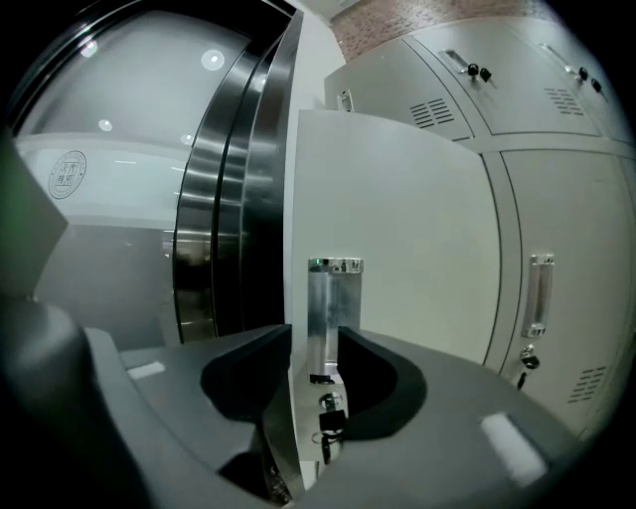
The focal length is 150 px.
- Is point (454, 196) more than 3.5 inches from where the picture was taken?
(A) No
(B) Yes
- B
